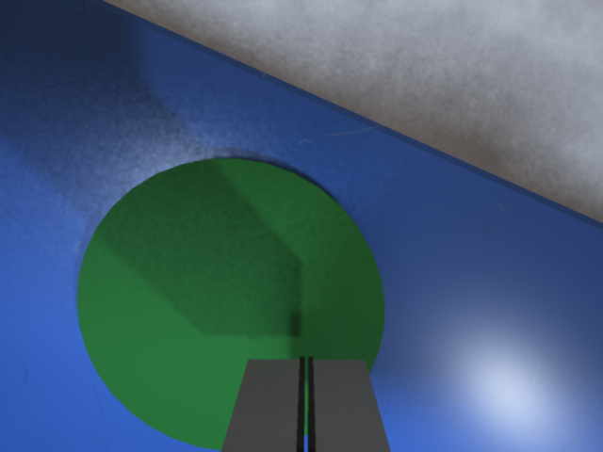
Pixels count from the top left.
[request] how far forward must the claw go to be level with the coaster @ (221, 290)
Give it in mm. Use a full sentence.
[reply] Along the gripper's pointing direction, the coaster @ (221, 290) lies ahead of the fingertips by 22 millimetres.
[request] Along the hand's own axes, what displacement gets it to pixel (105, 72)? Give it in mm. Use a full sentence.
[reply] Seen from the gripper's frame, the fingertips reach pixel (105, 72) by moving 55 millimetres to the left, 80 millimetres up and 25 millimetres forward.
[request] Distance from the jaw tips to pixel (354, 191) along the approach axis? Give it in mm. Use a full sentence.
[reply] Pixel (354, 191) lies ahead of the gripper tips, along the gripper axis, by 25 millimetres.
[request] How far is the coaster @ (221, 290) laterally from where the fingertips are? Give it in mm. Use a full sentence.
[reply] Compared with the fingertips, the coaster @ (221, 290) sits off to the side by 24 millimetres to the left.
[request] Looking down the gripper's axis, how far ahead of the tips is pixel (215, 92)? Give it in mm. Use a full sentence.
[reply] The approach depth from the fingertips to pixel (215, 92) is about 25 millimetres.
[request] Horizontal and vertical move so the jaws point at pixel (215, 92)? Give it in mm. Use a full sentence.
[reply] To face pixel (215, 92) head-on, the hand should translate 25 millimetres to the left and 75 millimetres up.
[request] What is the vertical displacement of the coaster @ (221, 290) from the gripper axis in the tool frame? Give it in mm. Use a full sentence.
[reply] In the end effector's frame, the coaster @ (221, 290)'s up/down displacement from the approach line is 20 millimetres up.
